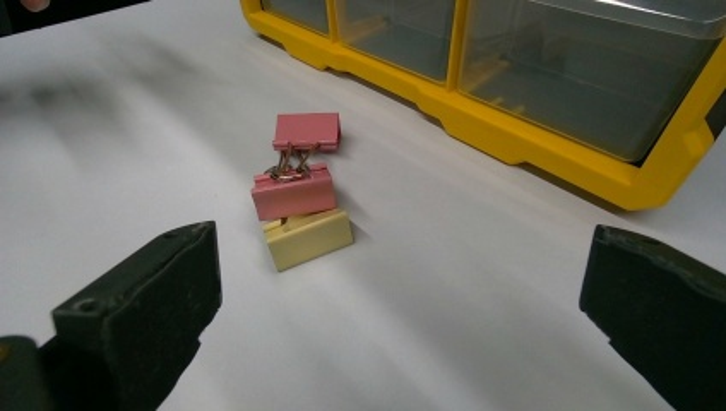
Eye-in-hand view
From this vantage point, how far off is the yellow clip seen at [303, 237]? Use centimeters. 18.2 centimeters
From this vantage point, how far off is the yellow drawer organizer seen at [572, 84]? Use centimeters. 19.1 centimeters
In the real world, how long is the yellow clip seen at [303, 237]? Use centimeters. 4.1 centimeters
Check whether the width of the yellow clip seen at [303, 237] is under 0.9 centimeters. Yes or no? no
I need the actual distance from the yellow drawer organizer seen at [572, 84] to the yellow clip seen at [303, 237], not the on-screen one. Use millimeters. 158 millimeters
